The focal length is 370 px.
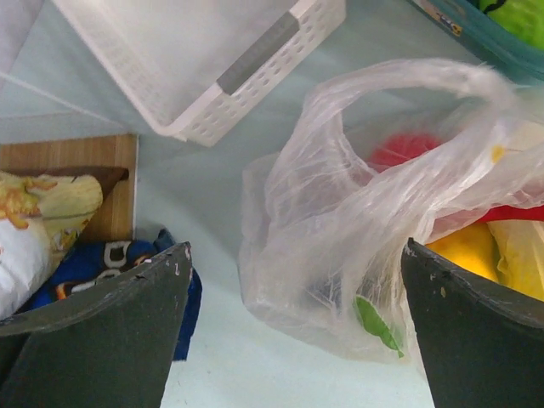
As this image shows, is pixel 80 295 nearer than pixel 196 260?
Yes

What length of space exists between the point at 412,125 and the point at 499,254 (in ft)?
0.442

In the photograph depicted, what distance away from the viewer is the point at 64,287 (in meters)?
0.345

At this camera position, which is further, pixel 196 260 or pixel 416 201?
pixel 196 260

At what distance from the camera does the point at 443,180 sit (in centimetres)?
15.5

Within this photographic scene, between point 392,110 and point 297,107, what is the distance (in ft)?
0.298

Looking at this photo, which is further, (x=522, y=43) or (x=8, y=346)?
(x=522, y=43)

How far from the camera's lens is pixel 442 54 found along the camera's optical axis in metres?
0.322

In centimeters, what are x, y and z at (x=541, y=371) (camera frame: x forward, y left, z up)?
(6.1, -4.8, -3.0)

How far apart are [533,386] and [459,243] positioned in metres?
0.205

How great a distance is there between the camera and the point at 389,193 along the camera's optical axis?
0.518ft

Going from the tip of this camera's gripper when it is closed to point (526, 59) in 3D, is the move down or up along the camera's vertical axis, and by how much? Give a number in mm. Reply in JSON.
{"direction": "up", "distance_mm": 114}

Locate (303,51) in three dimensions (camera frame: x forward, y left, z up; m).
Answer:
(0.350, -0.031, 0.147)

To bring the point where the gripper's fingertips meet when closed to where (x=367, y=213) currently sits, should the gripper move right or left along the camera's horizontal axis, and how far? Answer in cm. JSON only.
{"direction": "right", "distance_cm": 3.3}

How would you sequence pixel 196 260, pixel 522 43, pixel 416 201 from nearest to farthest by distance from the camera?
pixel 416 201 < pixel 522 43 < pixel 196 260

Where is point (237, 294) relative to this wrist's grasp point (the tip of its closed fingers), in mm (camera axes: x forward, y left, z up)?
(212, 43, -69)

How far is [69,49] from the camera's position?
0.463m

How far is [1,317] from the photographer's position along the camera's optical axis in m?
0.284

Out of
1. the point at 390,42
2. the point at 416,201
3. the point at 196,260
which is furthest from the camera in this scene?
the point at 196,260

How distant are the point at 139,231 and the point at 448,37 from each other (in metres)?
0.360

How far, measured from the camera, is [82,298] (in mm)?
93

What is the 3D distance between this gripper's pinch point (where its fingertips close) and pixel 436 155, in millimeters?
76

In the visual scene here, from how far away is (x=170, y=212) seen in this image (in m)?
0.392

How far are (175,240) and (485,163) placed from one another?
1.010ft

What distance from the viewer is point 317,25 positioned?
326 mm

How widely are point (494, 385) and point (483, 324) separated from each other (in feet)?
0.042

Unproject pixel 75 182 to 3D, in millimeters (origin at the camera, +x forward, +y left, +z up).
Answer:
(362, 187, 21)
